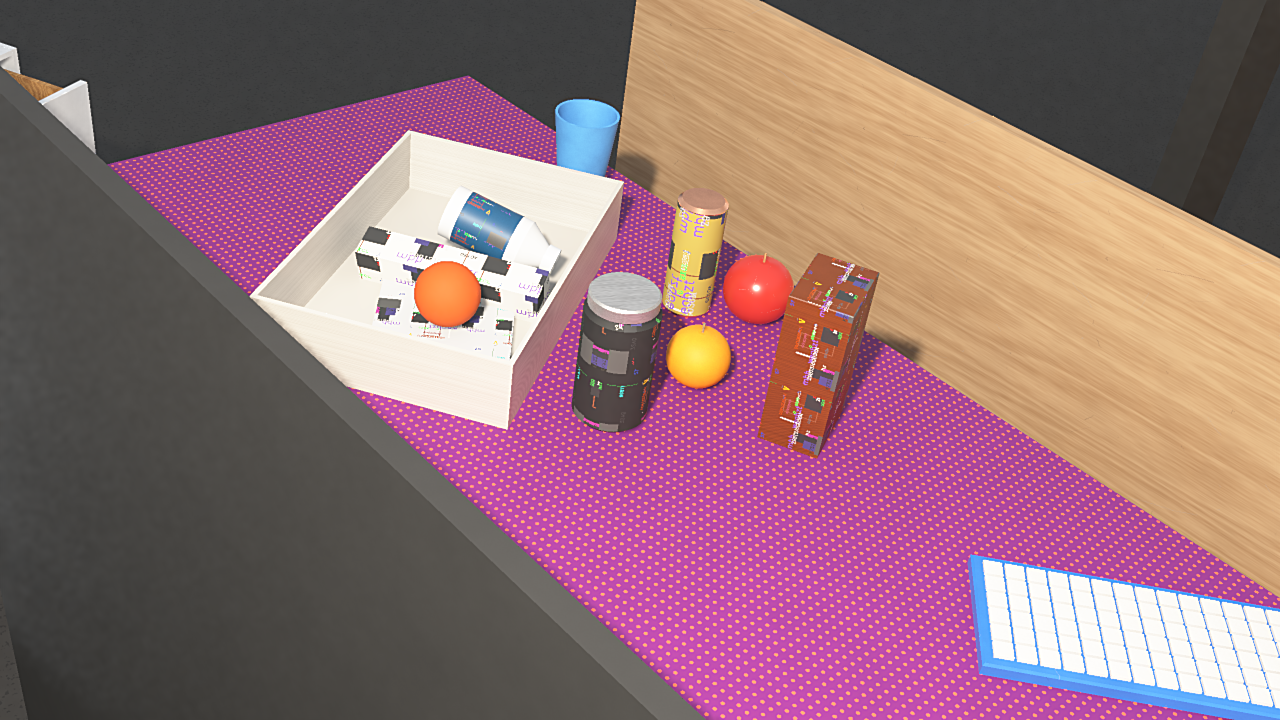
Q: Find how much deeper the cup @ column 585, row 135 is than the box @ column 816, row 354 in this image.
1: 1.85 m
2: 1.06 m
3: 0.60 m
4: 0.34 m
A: 4
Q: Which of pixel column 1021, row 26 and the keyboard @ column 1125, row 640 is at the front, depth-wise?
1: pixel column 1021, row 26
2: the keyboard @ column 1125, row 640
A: 2
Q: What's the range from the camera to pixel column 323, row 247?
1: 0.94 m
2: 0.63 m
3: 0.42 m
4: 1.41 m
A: 4
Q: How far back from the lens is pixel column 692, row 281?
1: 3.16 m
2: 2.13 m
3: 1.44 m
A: 3
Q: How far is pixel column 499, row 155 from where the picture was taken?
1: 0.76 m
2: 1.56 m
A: 2
